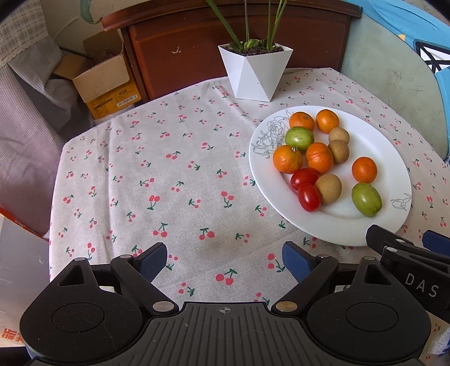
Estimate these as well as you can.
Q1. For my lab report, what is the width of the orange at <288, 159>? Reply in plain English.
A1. The real-world width of the orange at <288, 159> is close to 3.0 cm.

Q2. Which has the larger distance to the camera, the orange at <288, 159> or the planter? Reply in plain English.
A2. Between the orange at <288, 159> and the planter, the one lying at greater depth is the planter.

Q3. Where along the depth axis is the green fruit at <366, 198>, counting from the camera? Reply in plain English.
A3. Looking through the camera, the green fruit at <366, 198> is about 16.4 cm away.

